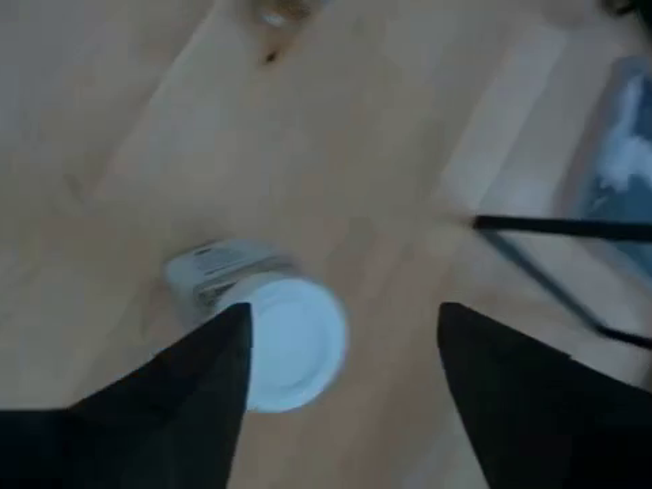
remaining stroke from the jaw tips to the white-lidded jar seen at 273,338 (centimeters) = 2.1
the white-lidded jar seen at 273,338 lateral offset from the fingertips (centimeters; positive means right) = -2.0
